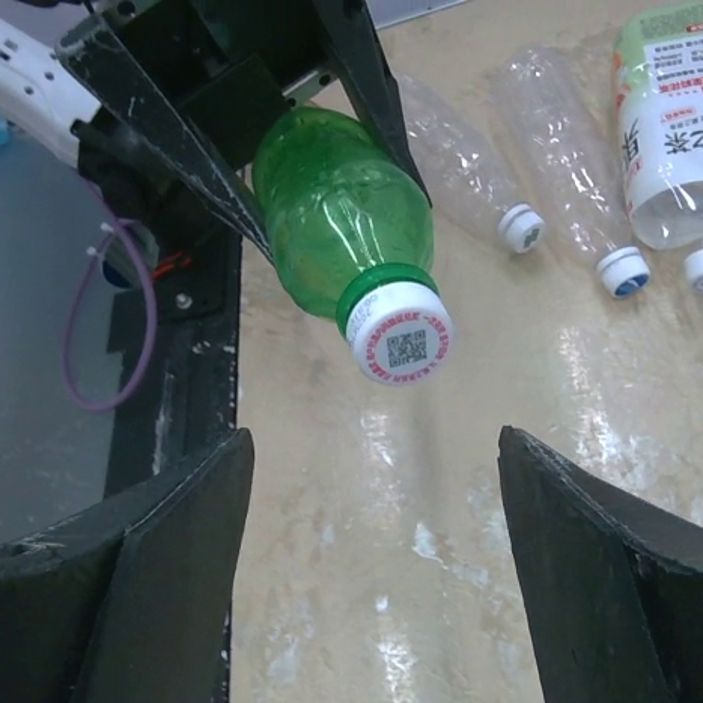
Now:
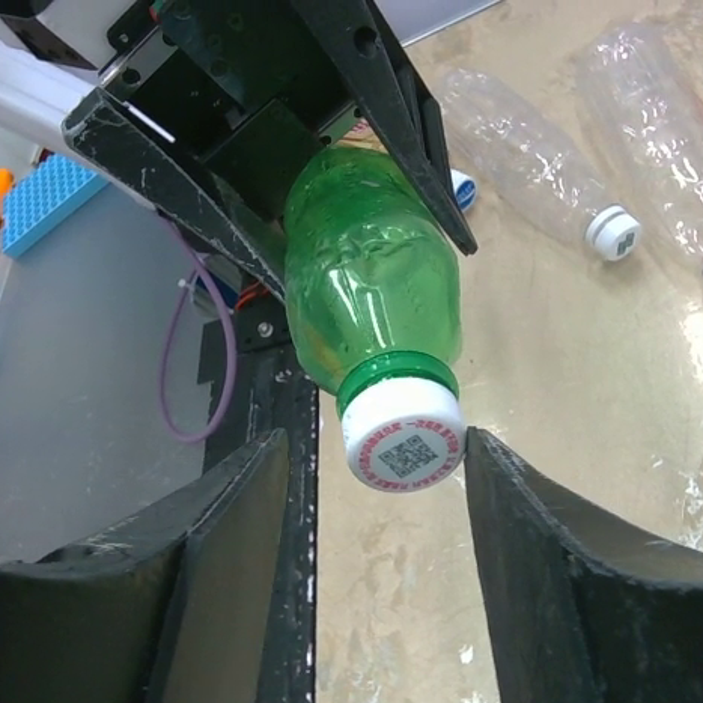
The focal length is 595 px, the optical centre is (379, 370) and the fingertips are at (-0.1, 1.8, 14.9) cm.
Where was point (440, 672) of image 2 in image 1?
[356, 621]
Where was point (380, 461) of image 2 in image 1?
[384, 349]
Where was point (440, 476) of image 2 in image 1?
[424, 374]
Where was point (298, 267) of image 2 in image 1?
[291, 199]
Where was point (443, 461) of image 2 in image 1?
[431, 359]
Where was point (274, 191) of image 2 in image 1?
[241, 144]
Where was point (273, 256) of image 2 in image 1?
[249, 197]
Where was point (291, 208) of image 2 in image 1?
[265, 156]
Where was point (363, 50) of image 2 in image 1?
[349, 16]
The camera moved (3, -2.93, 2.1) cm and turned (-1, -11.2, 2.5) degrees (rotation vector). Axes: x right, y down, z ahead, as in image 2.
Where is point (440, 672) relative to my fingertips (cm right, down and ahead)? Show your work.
Same point in image 1: (356, 621)
Lens distortion: small
Without the rotation = (356, 621) rotated by (1, 11.2, -2.5) degrees = (484, 610)
Disparity in y = 610 − 672 = -62 px
Pixels from centre = 610 − 370 = 240 px
Depth = (focal length × move down − pixels from centre × move ahead) ÷ disparity = (595 × (-2.93) − 240 × 2.1) ÷ (-62) = (-1743.35 − 504) ÷ (-62) = -2247.35 ÷ (-62) = 36.2 cm
Right of the camera ≈ 3.7 cm
Down from the camera ≈ 18.6 cm
Offset = (right, down, depth) − fingertips = (3.7, 18.6, 36.2) − (-0.1, 1.8, 14.9) = (3.8, 16.8, 21.3) cm
Would closing now pinch that exact spot? no
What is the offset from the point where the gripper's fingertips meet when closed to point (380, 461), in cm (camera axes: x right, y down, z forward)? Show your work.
Same point in image 1: (384, 349)
Lens distortion: small
Without the rotation = (384, 349) rotated by (1, 11.2, -2.5) degrees = (501, 335)
Disparity in y = 335 − 461 = -126 px
Pixels from centre = 335 − 370 = -35 px
Depth = (focal length × move down − pixels from centre × move ahead) ÷ disparity = (595 × (-2.93) − (-35) × 2.1) ÷ (-126) = (-1743.35 − (-73.5)) ÷ (-126) = -1669.85 ÷ (-126) = 13.3 cm
Right of the camera = (x − centre x) × depth ÷ focal length = (380 − 379) × 13.3 ÷ 595 = 0.0 cm
Down from the camera = (y − centre y) × depth ÷ focal length = (461 − 370) × 13.3 ÷ 595 = 2.0 cm
Offset = (right, down, depth) − fingertips = (0.0, 2.0, 13.3) − (-0.1, 1.8, 14.9) = (0.1, 0.2, -1.6) cm
Would closing now pinch that exact spot? maybe
